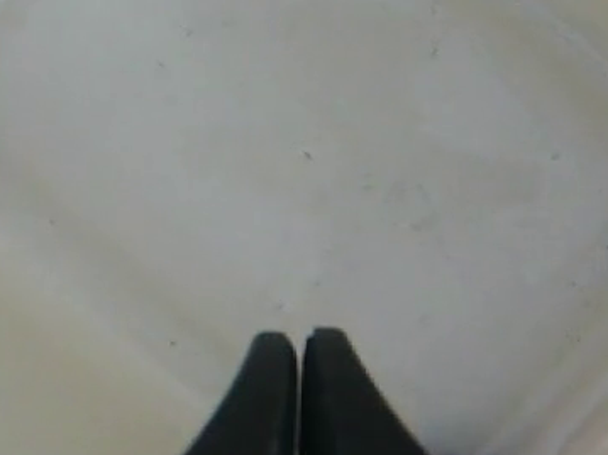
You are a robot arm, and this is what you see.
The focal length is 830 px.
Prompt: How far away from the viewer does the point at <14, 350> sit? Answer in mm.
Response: 207 mm.

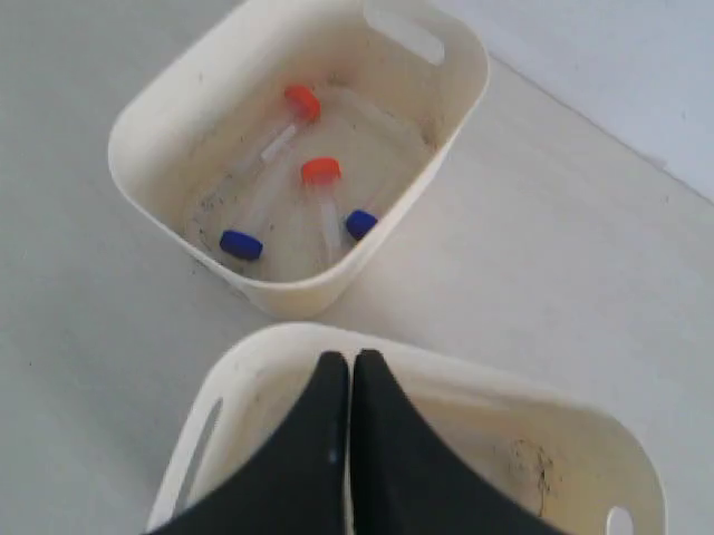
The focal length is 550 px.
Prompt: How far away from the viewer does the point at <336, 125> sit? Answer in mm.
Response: 507 mm.

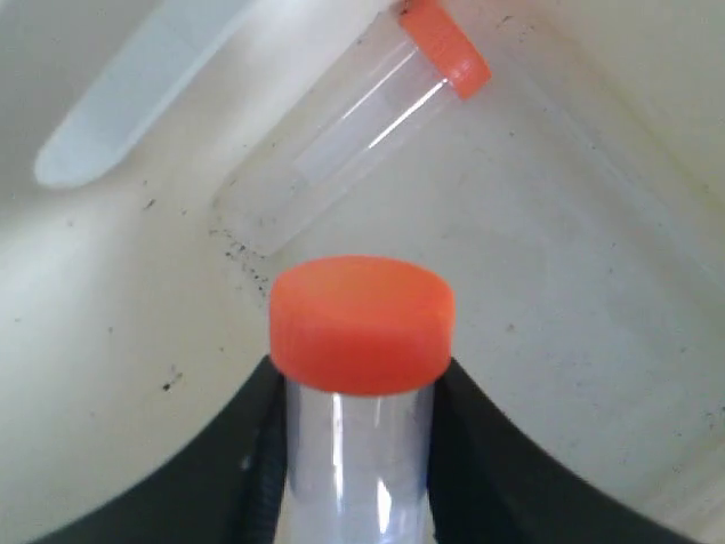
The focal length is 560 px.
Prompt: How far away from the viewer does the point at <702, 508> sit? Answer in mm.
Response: 210 mm.

